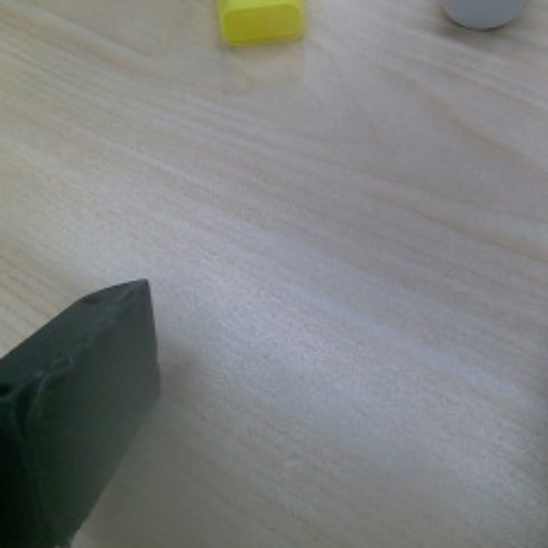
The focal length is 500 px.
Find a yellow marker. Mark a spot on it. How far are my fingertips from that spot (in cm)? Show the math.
Where the fingertips would meet: pixel (376, 302), depth ~ 11.2 cm
Yellow marker: pixel (245, 28), depth ~ 13.9 cm
Forward = object depth - fingertip depth = 13.9 - 11.2 = 2.7 cm
Right of the fingertips ~ -3.5 cm
Down from the fingertips ~ -7.6 cm
Total distance = sqrt(forward**2 + right**2 + down**2) = sqrt(2.7**2 + (-3.5)**2 + (-7.6)**2) = 8.8 cm
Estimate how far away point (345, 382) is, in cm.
9.9
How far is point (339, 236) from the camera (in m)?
0.115
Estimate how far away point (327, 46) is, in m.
0.144
